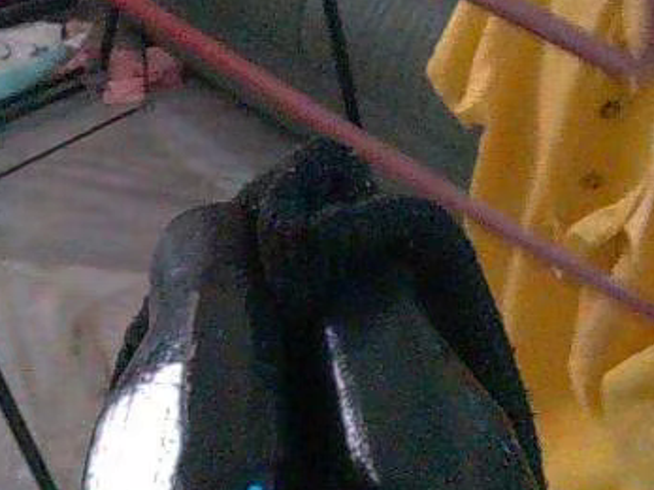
The surface at (42, 355) to the surface at (366, 370), how far? (Unit: cm)
Answer: Roughly 104.5 cm.
How far into the scene is the surface at (366, 370), counting from the camera? (Unit: cm)
Answer: Roughly 6.5 cm.
Measure the surface at (372, 383) to the surface at (36, 392), straight line. (Unit: cm)
Answer: Roughly 101.2 cm.
Work out how far the surface at (36, 392) is from the camera's viewpoint. (Unit: cm)
Answer: Roughly 97.9 cm.
